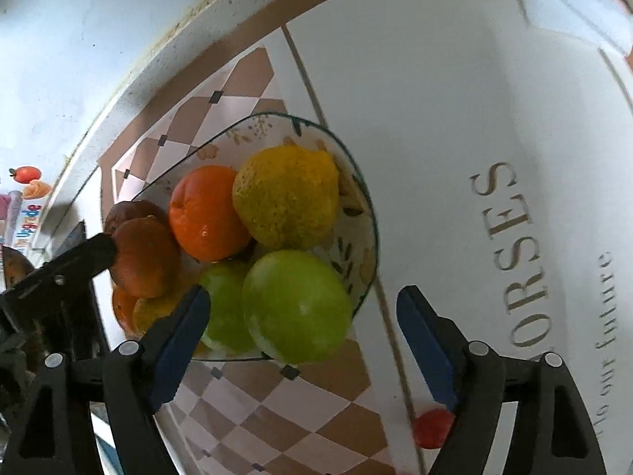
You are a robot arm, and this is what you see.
Give me the width of the green apple at (297,303), please.
Answer: 0.050 m
What's the distance to the yellow fruit at (284,193) from the camera position?
Answer: 0.131 m
How far is the green apple at (297,303) from where the picture was taken?
Answer: 0.117 m
